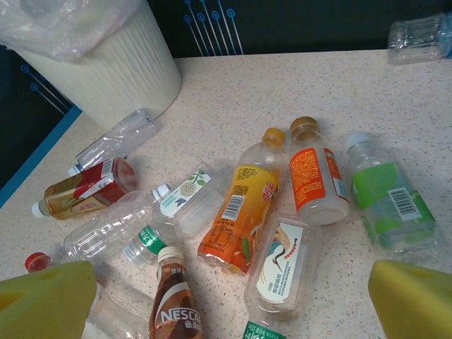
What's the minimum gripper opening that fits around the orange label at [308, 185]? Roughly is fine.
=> About 4 cm, judging by the image.
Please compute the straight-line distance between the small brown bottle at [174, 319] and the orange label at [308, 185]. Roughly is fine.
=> Estimated: 20 cm.
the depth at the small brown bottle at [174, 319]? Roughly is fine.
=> 28 cm from the camera.
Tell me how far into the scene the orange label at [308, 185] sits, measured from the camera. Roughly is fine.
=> Around 31 cm.
